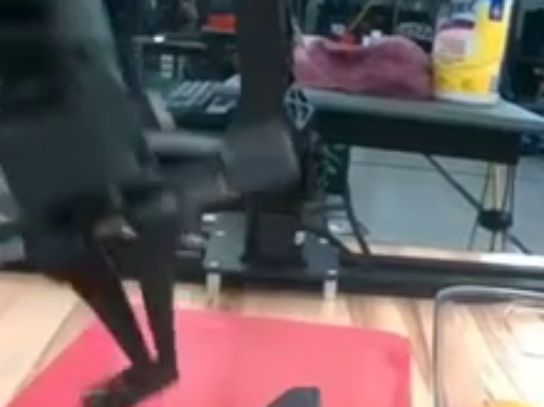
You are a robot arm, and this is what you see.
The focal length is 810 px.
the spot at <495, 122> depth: 1.077 m
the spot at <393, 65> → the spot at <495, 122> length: 0.177 m
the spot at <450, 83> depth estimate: 1.187 m
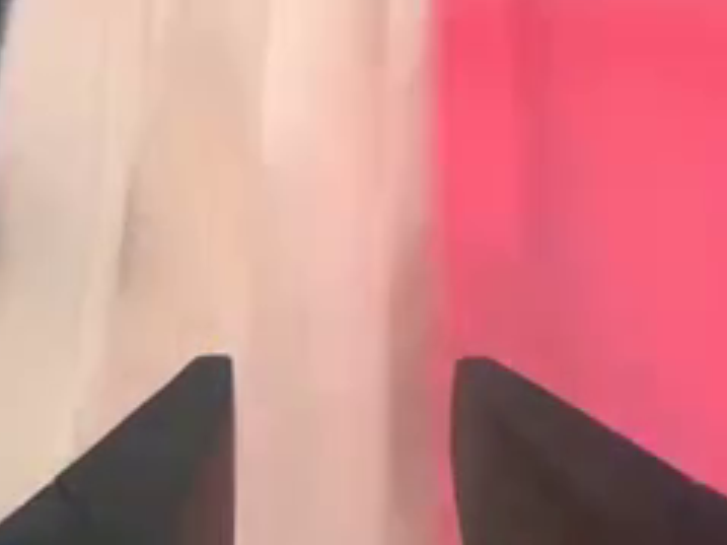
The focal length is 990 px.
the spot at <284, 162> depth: 0.349 m
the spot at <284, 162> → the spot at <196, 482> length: 0.281 m
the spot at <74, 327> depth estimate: 0.321 m
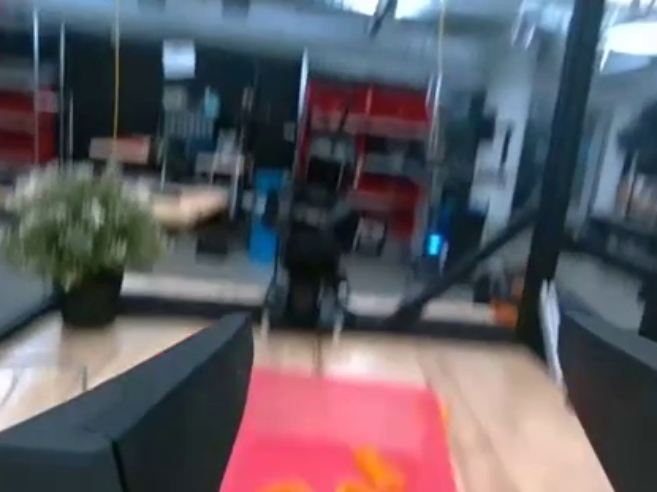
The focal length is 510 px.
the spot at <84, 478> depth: 0.054 m
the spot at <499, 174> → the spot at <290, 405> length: 3.777 m
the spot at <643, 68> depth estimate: 2.432 m
